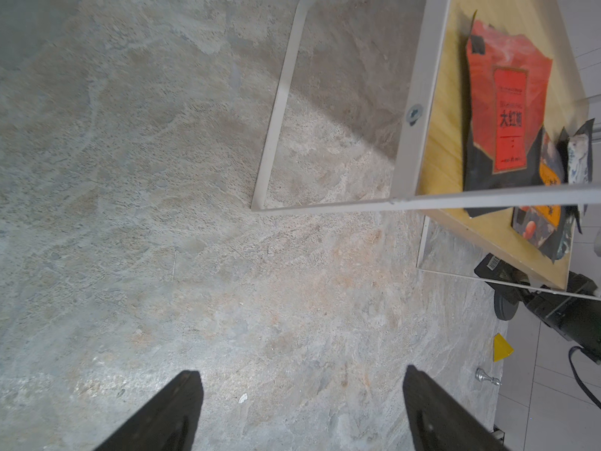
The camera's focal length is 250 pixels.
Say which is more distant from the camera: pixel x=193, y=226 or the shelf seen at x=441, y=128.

Pixel x=193, y=226

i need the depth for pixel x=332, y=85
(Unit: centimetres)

Around 28cm

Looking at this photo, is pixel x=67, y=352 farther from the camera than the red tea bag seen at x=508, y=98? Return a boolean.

True

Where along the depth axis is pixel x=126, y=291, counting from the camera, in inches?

Around 7in

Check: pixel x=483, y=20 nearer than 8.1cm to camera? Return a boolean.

False

